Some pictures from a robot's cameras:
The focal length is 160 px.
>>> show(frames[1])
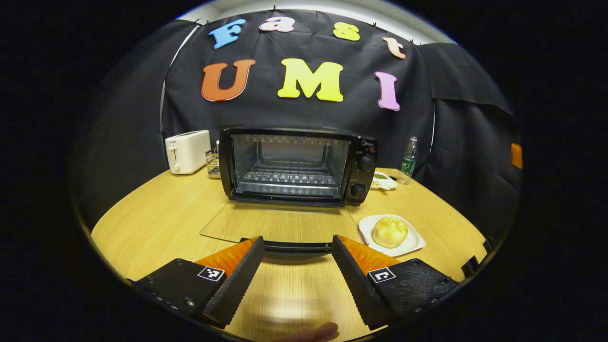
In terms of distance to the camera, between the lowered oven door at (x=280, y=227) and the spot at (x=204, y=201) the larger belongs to the spot at (x=204, y=201).
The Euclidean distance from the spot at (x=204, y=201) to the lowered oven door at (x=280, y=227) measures 20.2 centimetres.
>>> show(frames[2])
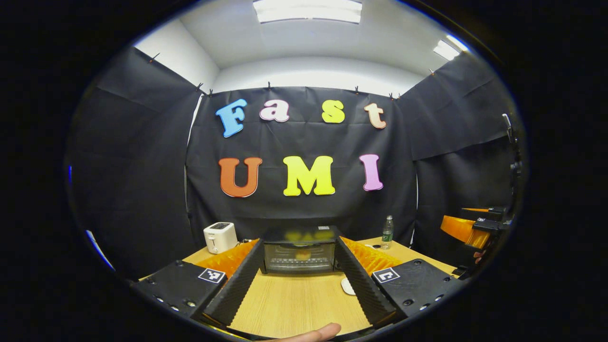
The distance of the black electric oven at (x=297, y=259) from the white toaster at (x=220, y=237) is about 35.8 centimetres.
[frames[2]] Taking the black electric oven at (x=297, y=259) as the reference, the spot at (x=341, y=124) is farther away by 56.7 centimetres.
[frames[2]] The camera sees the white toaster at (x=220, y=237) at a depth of 55.1 centimetres.
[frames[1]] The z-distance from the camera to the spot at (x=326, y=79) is 60.7 centimetres.
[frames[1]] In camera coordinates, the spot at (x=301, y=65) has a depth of 56.7 centimetres.
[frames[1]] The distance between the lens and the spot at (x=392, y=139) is 74.2 centimetres.
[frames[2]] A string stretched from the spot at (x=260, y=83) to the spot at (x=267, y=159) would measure 88.7 centimetres.
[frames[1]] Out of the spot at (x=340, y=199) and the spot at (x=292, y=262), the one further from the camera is the spot at (x=340, y=199).
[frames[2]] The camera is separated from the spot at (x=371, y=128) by 103.5 centimetres.
